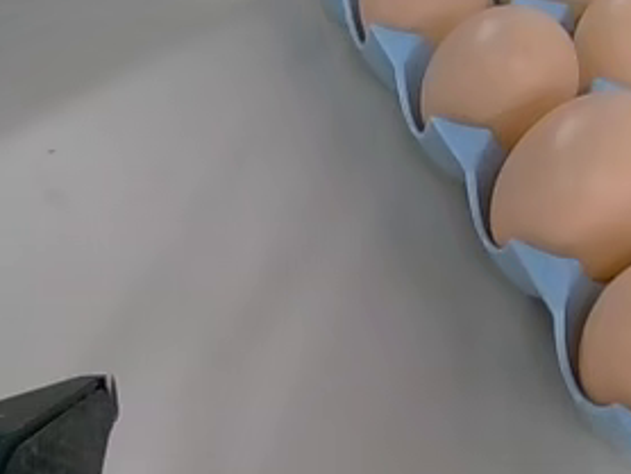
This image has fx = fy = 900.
front-most of pixel x=470, y=53, the egg carton located at x=545, y=266 = the egg carton located at x=545, y=266
pixel x=550, y=159 z-depth = 222 mm
the egg carton located at x=545, y=266 to pixel x=470, y=53 straight line = 71 mm
lens-to-pixel x=246, y=339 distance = 224 mm
Euclidean pixel x=550, y=159–pixel x=246, y=339 = 87 mm
closer to camera (pixel x=55, y=182 vs pixel x=293, y=425) = pixel x=293, y=425
